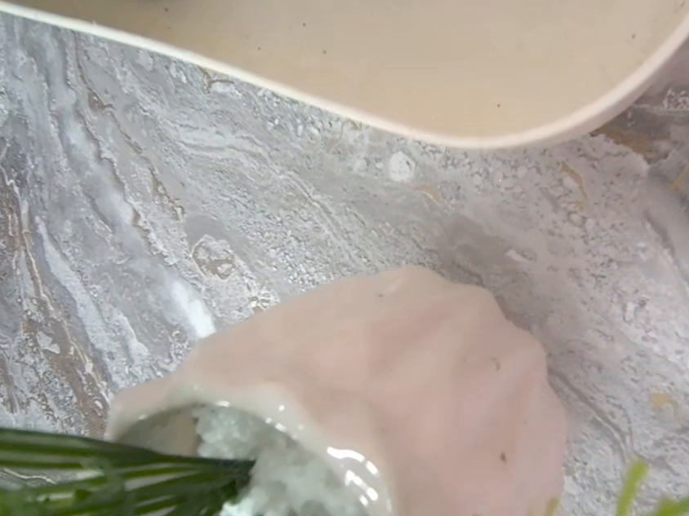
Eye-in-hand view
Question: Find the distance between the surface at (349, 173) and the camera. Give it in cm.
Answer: Roughly 21.6 cm.

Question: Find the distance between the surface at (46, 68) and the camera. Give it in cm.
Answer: Roughly 28.6 cm.

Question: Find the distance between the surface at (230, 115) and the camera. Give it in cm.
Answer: Roughly 24.0 cm.

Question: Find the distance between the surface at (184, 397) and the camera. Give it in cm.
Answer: Roughly 9.7 cm.

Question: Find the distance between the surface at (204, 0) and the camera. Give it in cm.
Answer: Roughly 23.8 cm.

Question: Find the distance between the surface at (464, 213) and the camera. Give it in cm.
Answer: Roughly 19.5 cm.

